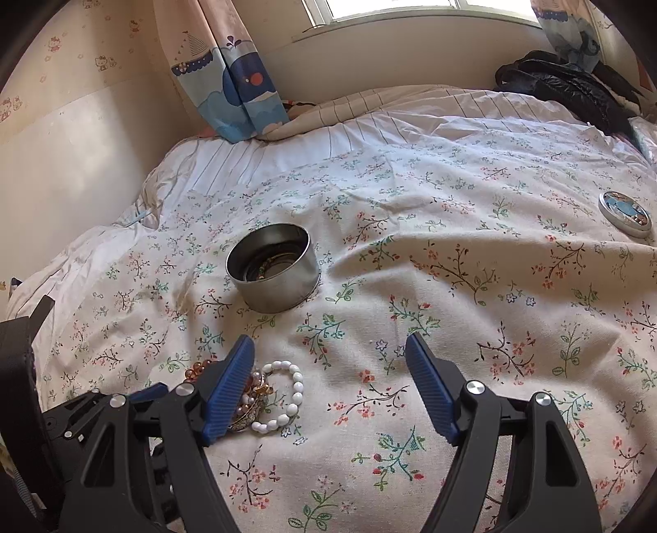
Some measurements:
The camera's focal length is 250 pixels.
- Say the depth of the floral quilt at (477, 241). Answer in cm. Answer in JSON.
- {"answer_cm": 19.4}
- The metal bowl at (272, 258) less wide than 5.1 centimeters? Answer in JSON.
- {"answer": false}
- what is distance of the metal bowl at (272, 258) to the camera
Answer in cm. Answer in JSON.
- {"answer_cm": 31.9}
